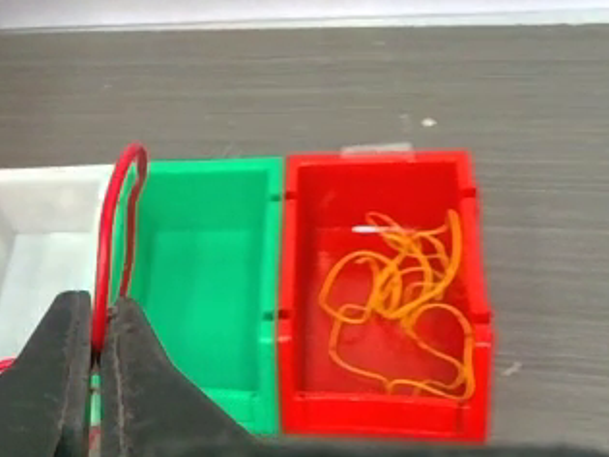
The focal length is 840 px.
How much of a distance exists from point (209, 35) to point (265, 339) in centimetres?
36.1

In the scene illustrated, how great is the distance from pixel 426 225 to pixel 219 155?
18.4 centimetres

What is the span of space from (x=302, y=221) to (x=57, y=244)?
209mm

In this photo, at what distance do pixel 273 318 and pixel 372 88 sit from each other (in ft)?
0.892

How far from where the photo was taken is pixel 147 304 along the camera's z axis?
624 mm

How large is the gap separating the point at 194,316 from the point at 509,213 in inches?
9.33

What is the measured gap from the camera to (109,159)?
2.323ft

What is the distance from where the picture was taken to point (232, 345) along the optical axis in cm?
60.2

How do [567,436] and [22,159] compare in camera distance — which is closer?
[567,436]

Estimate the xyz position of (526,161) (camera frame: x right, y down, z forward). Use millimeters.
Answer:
(158, -50, 668)

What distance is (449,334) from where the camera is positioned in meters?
0.561

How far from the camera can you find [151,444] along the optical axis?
3.16 inches

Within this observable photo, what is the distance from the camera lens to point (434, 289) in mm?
572

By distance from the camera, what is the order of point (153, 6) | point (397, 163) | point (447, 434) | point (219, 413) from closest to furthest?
point (219, 413)
point (447, 434)
point (397, 163)
point (153, 6)

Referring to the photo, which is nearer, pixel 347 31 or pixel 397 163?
pixel 397 163

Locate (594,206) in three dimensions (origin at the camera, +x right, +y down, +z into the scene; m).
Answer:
(0.196, -0.016, 0.643)

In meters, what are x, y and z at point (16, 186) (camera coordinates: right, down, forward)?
(-0.219, -0.032, 0.613)

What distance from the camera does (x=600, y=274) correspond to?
2.016 feet

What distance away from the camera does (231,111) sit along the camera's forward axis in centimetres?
72.4

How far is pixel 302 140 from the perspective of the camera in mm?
699

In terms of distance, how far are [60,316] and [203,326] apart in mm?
492

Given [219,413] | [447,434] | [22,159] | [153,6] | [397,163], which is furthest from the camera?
[153,6]
